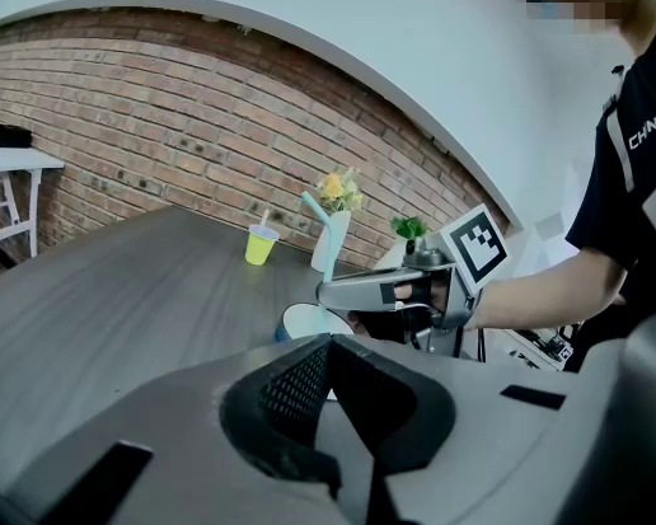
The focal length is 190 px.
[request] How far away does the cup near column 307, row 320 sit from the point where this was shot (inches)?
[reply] About 7.4 inches
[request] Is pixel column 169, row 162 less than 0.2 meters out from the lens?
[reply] No
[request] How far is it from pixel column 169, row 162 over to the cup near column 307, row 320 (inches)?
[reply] About 28.6 inches
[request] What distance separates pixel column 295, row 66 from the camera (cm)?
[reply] About 47.8 centimeters
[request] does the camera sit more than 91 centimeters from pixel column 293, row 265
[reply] No
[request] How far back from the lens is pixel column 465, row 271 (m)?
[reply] About 0.145 meters
